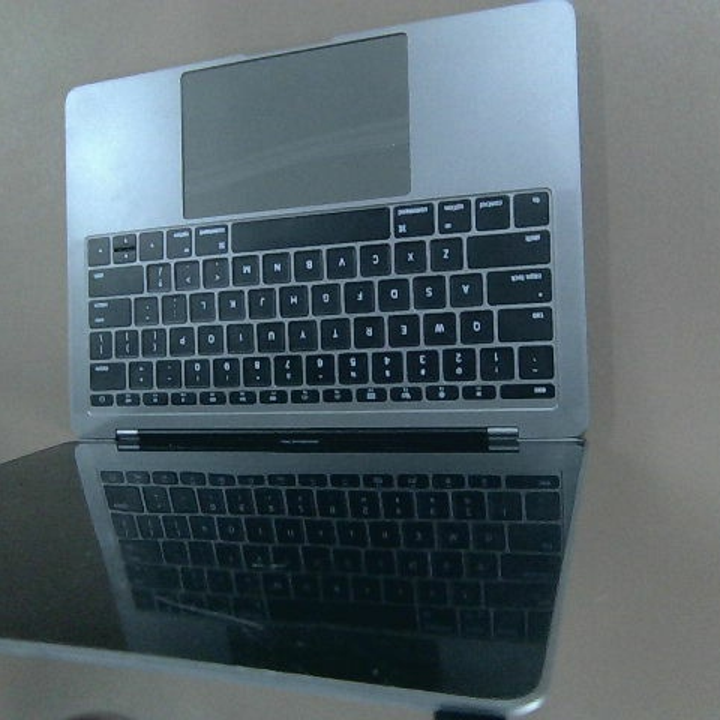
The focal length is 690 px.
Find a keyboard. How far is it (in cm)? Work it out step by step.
Position in the image: (417, 300)
Opposite edges: (315, 215), (322, 402)
Span in the image = sqrt((322 - 315)**2 + (402 - 215)**2) = 187 px
Real span ~ 10.1 cm
Distance from the camera = focal length * real span / span in the image = 690 * 10.1 / 187 = 37.3 cm
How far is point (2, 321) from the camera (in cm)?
44.7
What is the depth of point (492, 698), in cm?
14.2
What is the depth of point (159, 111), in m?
0.41
